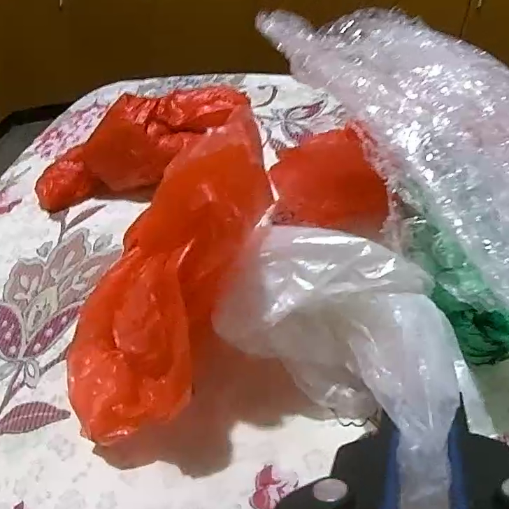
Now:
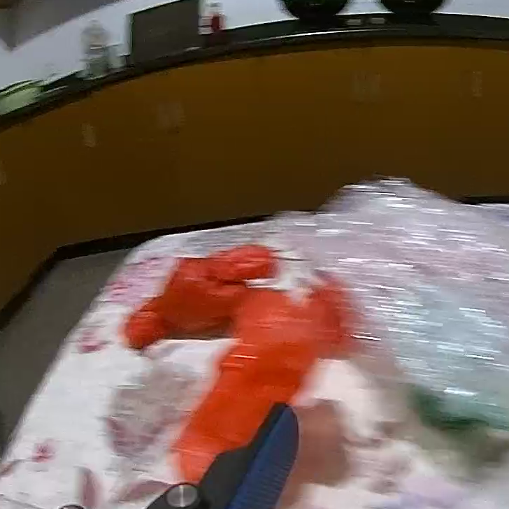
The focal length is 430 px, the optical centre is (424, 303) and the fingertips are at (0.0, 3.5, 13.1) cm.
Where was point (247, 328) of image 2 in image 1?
[175, 176]
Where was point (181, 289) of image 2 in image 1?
[113, 131]
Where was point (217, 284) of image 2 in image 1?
[162, 131]
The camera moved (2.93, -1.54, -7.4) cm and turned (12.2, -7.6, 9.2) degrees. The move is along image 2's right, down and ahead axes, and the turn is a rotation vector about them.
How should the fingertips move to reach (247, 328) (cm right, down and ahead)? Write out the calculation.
Same point in image 1: (175, 176)
Lens distortion: too large to triangulate
Depth ~ 19.7 cm
Right of the camera ~ -8.6 cm
Down from the camera ~ 1.2 cm
Offset = (right, down, depth) - fingertips = (-8.6, 1.2, 19.7) - (0.0, 3.5, 13.1) = (-8.6, -2.3, 6.6) cm
Between the fingers? no
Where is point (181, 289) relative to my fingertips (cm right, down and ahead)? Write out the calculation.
Same point in image 1: (113, 131)
Lens distortion: too large to triangulate
Depth ~ 28.6 cm
Right of the camera ~ -18.2 cm
Down from the camera ~ -1.1 cm
Offset = (right, down, depth) - fingertips = (-18.2, -1.1, 28.6) - (0.0, 3.5, 13.1) = (-18.2, -4.6, 15.5) cm
Between the fingers? no
